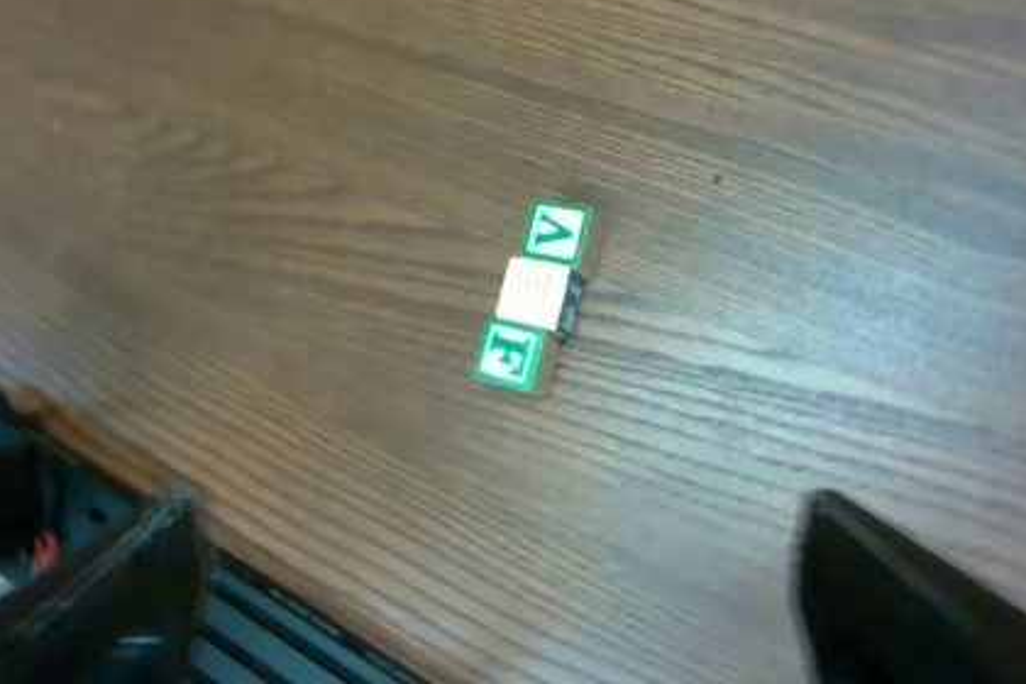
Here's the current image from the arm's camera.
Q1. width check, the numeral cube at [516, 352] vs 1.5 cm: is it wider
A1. yes

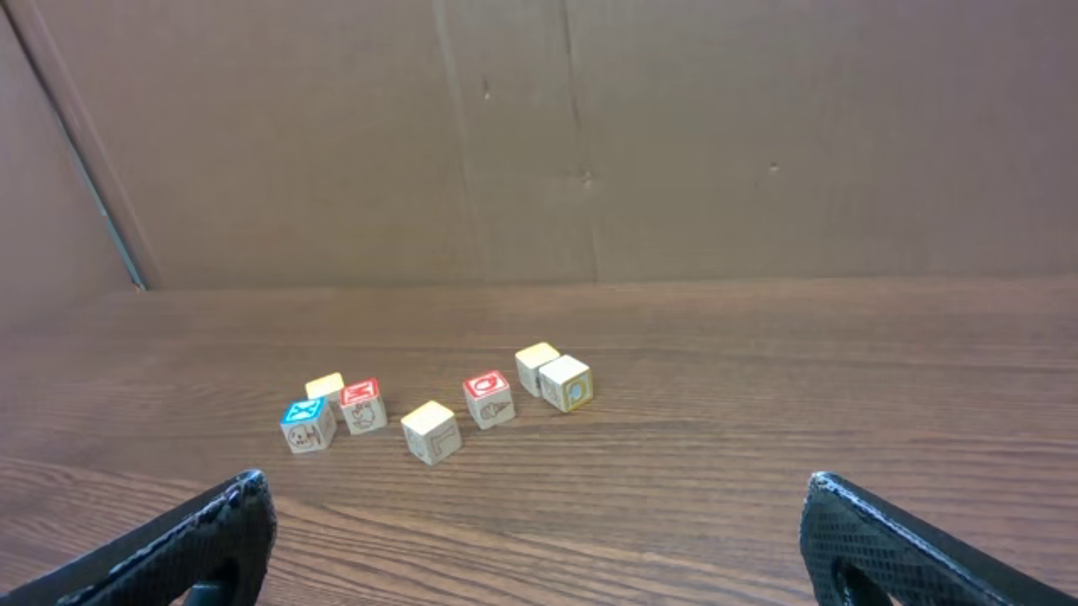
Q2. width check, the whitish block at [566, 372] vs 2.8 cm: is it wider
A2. yes

